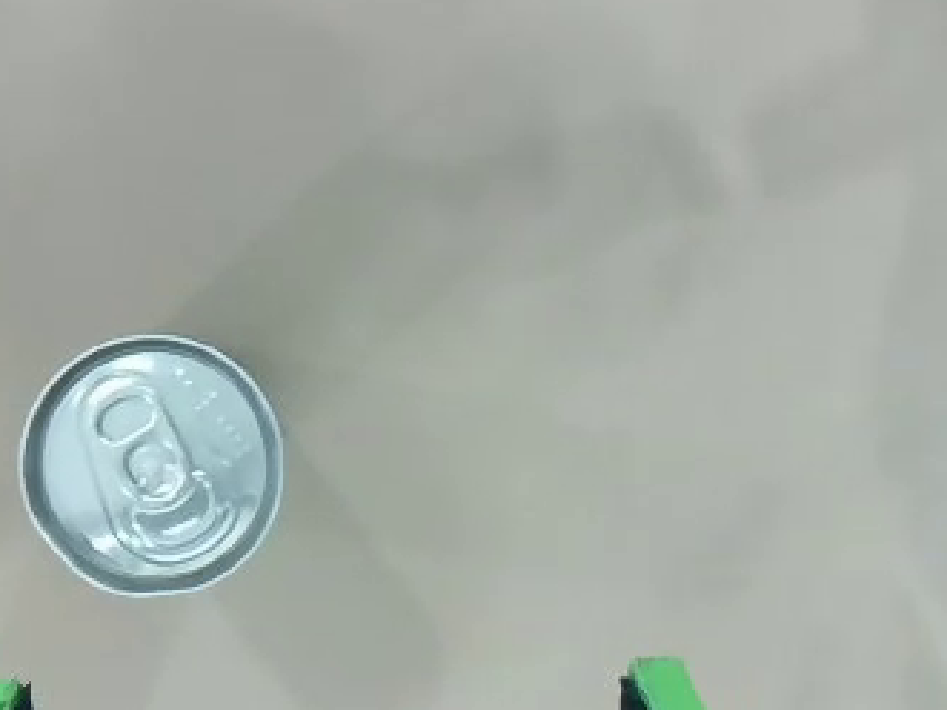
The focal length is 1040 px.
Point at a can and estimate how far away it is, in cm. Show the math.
Position in the image: (153, 448)
Edge pixels: (21, 465), (281, 465)
Size in the image = 281 - 21 = 260 px
True size ≈ 5.2 cm
Depth = focal length × true size / size in the image = 1040 × 5.2 / 260 = 20.8 cm
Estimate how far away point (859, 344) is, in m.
0.346
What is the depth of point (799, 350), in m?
0.344
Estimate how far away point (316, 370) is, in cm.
33.3
